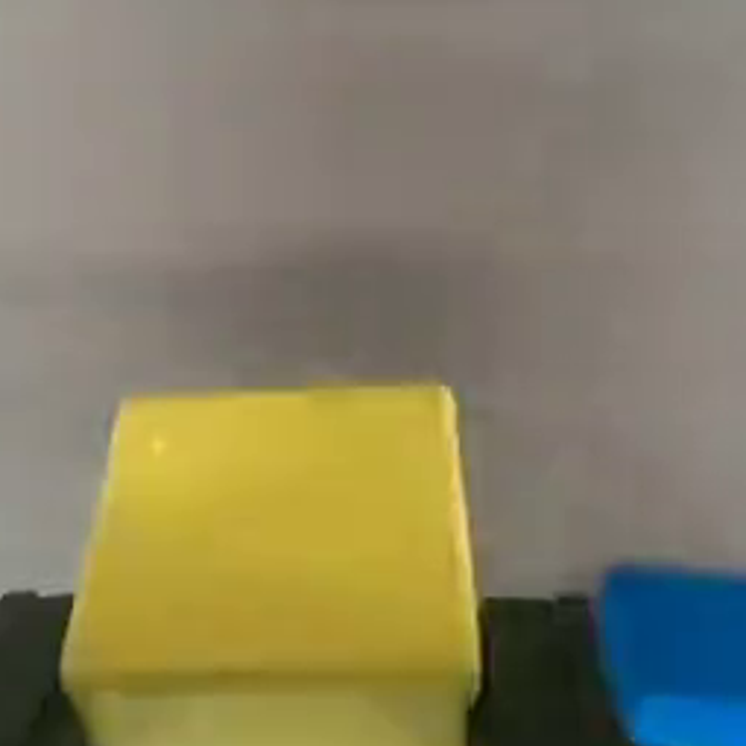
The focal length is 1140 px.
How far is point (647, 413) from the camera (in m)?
0.300
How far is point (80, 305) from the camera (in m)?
0.284
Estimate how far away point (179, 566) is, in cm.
13.1
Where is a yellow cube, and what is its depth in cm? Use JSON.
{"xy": [282, 577], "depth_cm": 12.9}
